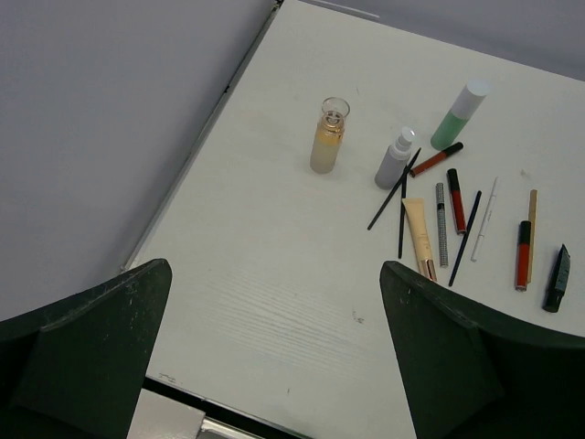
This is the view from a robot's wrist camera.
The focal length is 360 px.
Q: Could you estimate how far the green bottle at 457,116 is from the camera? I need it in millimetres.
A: About 491 millimetres
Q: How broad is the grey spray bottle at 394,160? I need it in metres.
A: About 0.029 metres
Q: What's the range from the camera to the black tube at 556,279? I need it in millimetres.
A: About 456 millimetres
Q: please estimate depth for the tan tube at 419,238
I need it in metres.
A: About 0.478 metres
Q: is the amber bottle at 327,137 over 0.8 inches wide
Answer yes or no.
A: Yes
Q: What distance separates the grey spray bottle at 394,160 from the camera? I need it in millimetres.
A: About 457 millimetres
